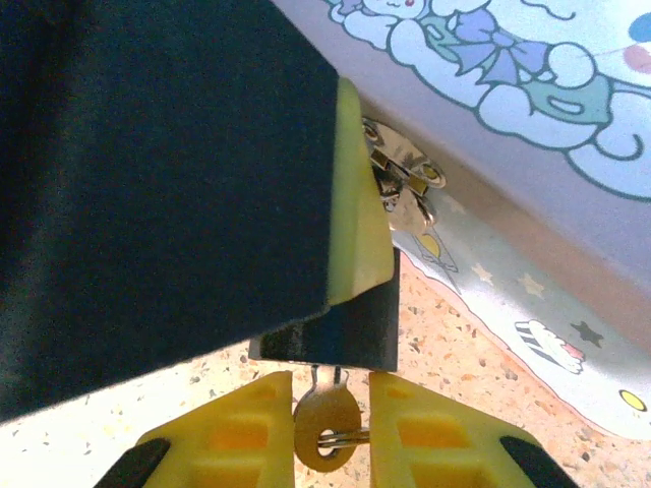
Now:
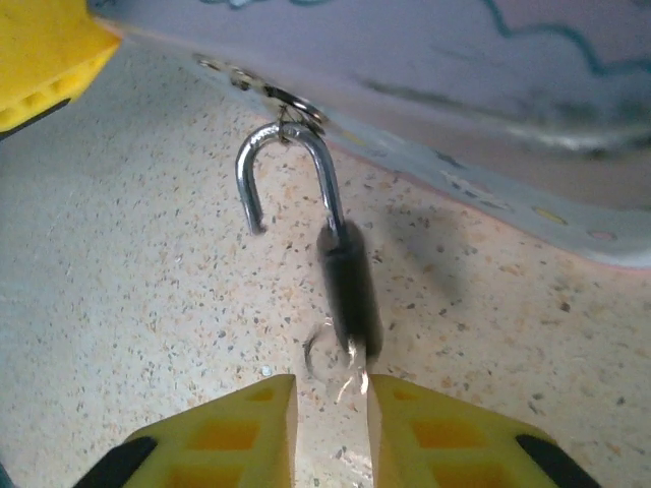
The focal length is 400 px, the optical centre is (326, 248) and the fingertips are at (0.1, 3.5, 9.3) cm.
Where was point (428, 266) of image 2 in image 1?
[467, 375]
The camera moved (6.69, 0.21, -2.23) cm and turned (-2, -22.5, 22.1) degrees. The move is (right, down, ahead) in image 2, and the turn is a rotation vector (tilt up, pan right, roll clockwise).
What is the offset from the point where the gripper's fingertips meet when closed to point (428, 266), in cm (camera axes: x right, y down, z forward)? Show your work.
Match in image 1: (467, 375)
Lens distortion: small
Corrected for the turn = (467, 375) rotated by (2, 22.5, -22.1) degrees = (730, 279)
Shift in x = 730 - 428 = 302 px
Pixels from centre = 730 - 326 = 404 px
Depth = (focal length * move right - pixels from centre * move ahead) / shift = (400 * 6.69 - 404 * (-2.23)) / 302 = (2676 - (-900.92)) / 302 = 3576.92 / 302 = 11.8 cm
Right of the camera = (x - centre x) * depth / focal length = (428 - 326) * 11.8 / 400 = 3.0 cm
Down from the camera = (y - centre y) * depth / focal length = (266 - 248) * 11.8 / 400 = 0.5 cm
Offset = (right, down, depth) - fingertips = (3.0, 0.5, 11.8) - (0.1, 3.5, 9.3) = (2.9, -3.0, 2.5) cm
Between the fingers? no
